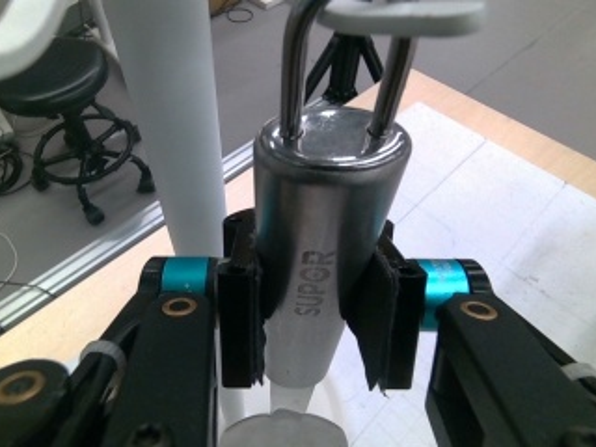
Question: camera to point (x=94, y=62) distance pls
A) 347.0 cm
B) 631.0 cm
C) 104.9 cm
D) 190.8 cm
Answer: C)

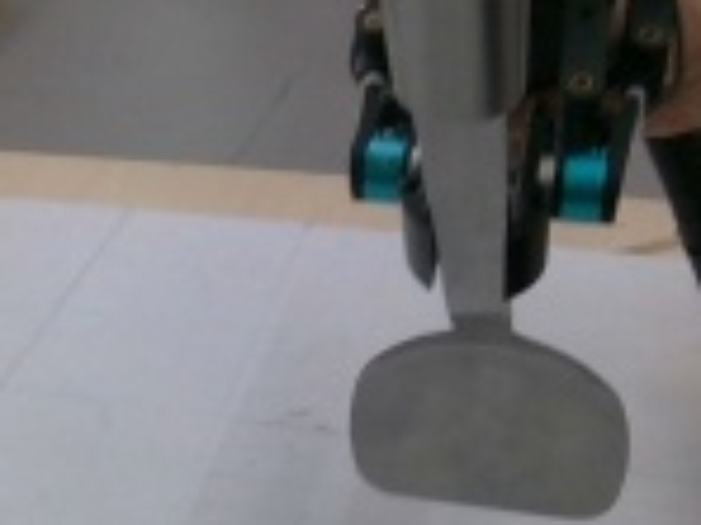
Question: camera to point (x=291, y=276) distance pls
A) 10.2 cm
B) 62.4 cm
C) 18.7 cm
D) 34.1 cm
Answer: B)

